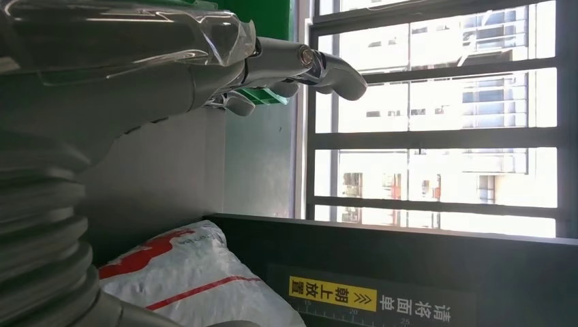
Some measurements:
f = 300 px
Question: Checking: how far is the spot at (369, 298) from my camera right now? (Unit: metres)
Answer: 0.277

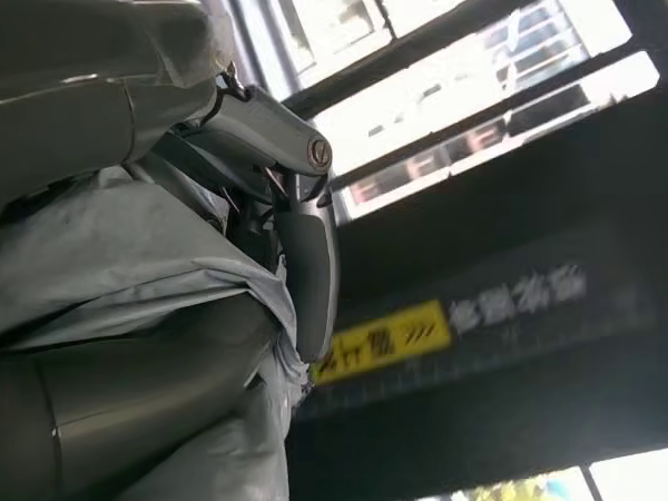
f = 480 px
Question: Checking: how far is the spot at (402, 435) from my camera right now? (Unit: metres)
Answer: 0.229

